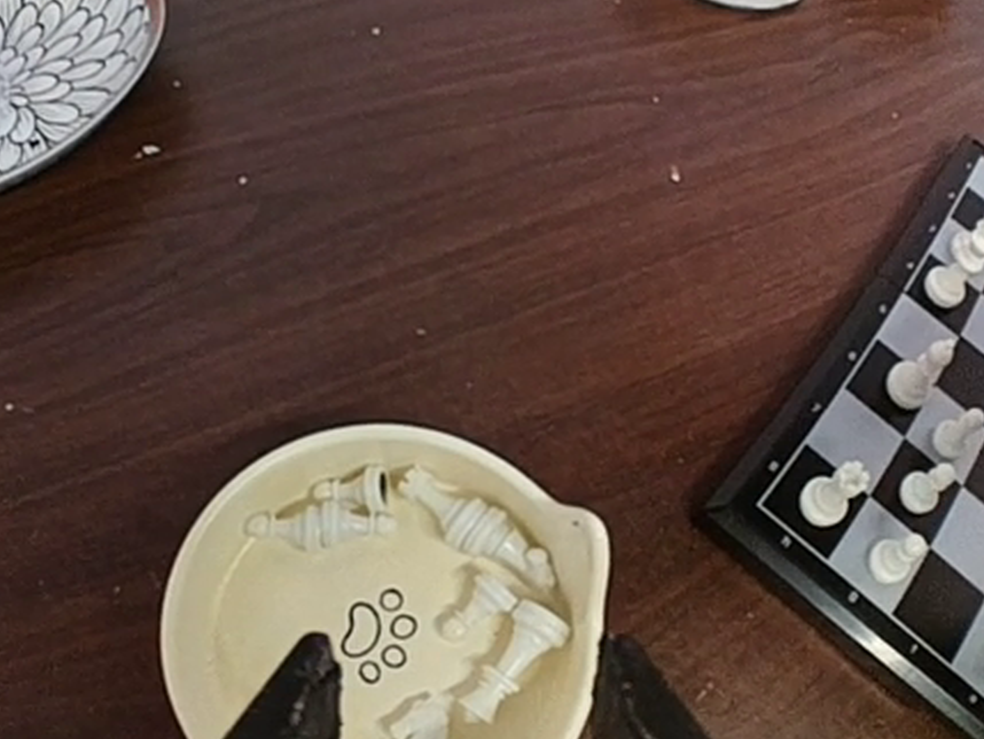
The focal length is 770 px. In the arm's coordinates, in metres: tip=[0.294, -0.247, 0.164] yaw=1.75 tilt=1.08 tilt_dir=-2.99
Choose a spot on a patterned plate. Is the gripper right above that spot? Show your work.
Patterned plate: pixel (76, 17)
Where the gripper would land: (444, 731)
Error right in the picture ≈ -0.224 m
Error up in the picture ≈ 0.341 m
Picture right, in the arm's axes = (cos(yaw), sin(yaw)) = (cos(1.75), sin(1.75)) = (-0.178, 0.984)
Picture up, in the arm's axes = (-sin(yaw), cos(yaw)) = (-0.984, -0.178)
Move = error right × picture right + error up × picture up = -0.224 × (-0.178, 0.984) + 0.341 × (-0.984, -0.178) = (-0.296, -0.281) m
Goal = tip + move = (0.294, -0.247) + (-0.296, -0.281) = (-0.002, -0.528) m
Distance to move = √((-0.296)² + (-0.281)²) = 0.408 m
Lined up (within 0.02 m)? 0.408 ≥ 0.02, so no
